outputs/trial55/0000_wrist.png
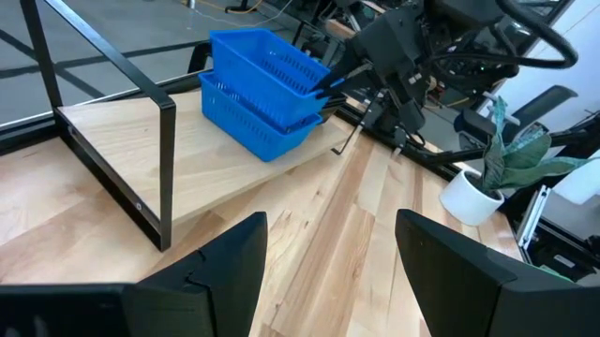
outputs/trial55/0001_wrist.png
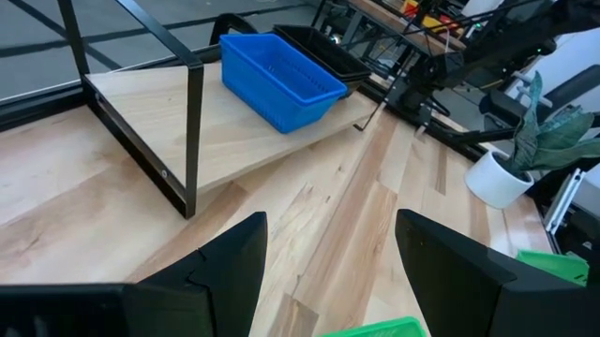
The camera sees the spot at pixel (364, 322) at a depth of 0.31 m.
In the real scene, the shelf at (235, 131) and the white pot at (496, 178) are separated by 0.51 m, point to point.
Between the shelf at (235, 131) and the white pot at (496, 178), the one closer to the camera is the shelf.
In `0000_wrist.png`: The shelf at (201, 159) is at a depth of 0.37 m.
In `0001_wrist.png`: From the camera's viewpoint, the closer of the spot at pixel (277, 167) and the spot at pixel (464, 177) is the spot at pixel (277, 167).
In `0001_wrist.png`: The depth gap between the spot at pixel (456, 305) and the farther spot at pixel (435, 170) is 0.54 m.
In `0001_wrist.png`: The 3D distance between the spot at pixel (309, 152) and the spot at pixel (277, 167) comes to 0.07 m.
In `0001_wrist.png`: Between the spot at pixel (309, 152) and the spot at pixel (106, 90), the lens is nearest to the spot at pixel (106, 90).
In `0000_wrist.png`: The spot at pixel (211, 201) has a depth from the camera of 0.32 m.
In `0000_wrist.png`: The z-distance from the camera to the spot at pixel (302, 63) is 0.45 m.
